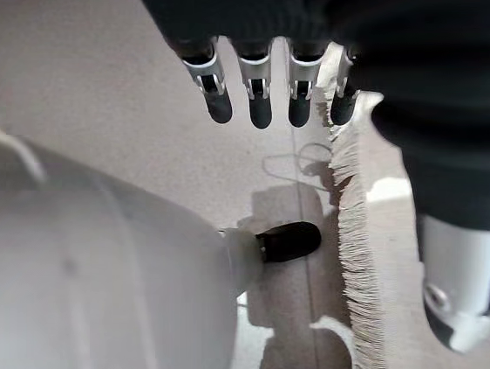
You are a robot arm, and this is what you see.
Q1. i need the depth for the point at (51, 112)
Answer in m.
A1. 0.695 metres, roughly.

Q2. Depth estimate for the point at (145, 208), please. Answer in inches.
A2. About 6.7 inches.

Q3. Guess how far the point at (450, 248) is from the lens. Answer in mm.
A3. Around 75 millimetres.

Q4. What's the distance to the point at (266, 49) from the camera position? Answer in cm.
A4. Depth: 12.7 centimetres.

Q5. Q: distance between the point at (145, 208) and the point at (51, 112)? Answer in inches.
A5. Roughly 27.1 inches in a straight line.

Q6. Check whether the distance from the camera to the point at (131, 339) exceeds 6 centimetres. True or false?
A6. true

